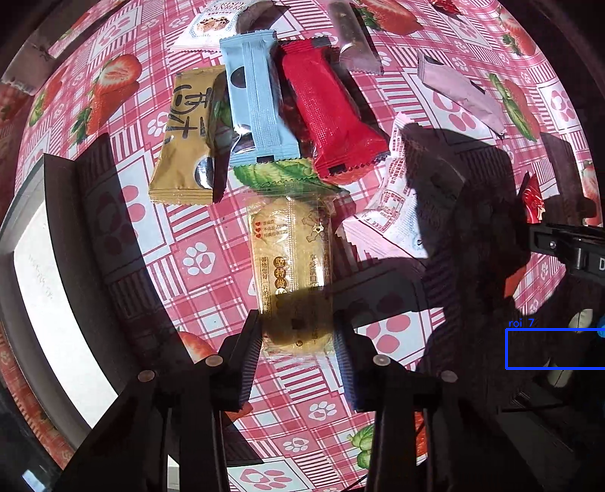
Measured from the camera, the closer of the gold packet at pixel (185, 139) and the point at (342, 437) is the gold packet at pixel (185, 139).
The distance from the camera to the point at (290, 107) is 10.4 centimeters.
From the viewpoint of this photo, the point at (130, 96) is 10.8 centimeters away.
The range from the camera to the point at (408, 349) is 13.2 centimeters.
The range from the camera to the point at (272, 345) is 10.9 centimeters.
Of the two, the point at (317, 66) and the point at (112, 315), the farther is the point at (112, 315).
